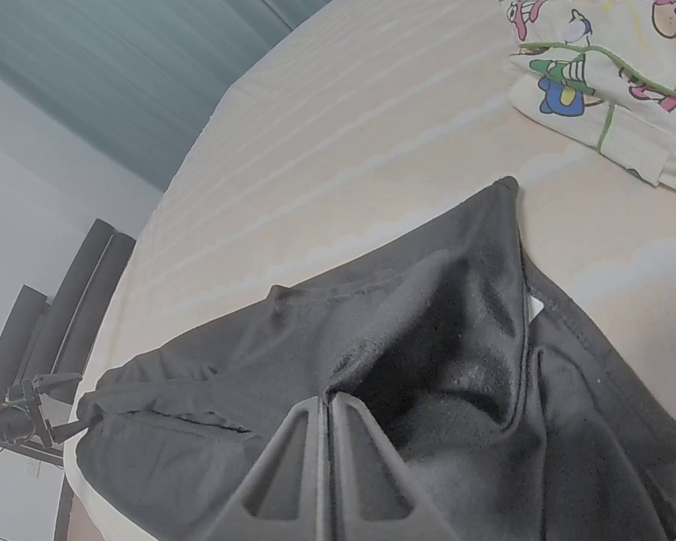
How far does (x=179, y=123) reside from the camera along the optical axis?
5.691ft

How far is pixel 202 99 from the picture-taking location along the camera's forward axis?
1.584 m

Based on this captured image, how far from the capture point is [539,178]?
0.156 metres

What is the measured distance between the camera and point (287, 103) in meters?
0.488

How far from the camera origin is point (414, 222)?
7.92 inches

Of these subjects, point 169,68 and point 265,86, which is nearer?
point 265,86

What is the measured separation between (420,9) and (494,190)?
0.394 metres

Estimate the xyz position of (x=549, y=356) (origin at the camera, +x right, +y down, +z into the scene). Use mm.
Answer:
(87, 36, 112)

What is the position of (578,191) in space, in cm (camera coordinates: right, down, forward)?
(12.9, -3.9, 13.7)

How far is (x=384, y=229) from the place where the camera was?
0.215 meters

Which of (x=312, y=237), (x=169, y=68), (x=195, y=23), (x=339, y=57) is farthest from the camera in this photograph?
(x=169, y=68)

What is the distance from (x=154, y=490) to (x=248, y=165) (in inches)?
17.19

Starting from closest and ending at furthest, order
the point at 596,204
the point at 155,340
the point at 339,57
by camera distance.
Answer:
the point at 596,204
the point at 155,340
the point at 339,57

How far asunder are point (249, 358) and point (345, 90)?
34.3cm

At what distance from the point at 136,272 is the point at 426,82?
69.7 cm

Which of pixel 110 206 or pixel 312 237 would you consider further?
pixel 110 206

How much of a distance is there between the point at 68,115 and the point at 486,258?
8.593ft

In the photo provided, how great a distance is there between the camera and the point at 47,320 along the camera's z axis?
54.63 inches

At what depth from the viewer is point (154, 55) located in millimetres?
1305

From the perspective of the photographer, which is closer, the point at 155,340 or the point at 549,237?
the point at 549,237

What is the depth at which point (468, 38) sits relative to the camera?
0.831 ft

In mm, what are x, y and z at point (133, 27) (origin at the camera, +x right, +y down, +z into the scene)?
(-1090, -1281, 1138)

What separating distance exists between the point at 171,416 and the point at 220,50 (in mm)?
1726
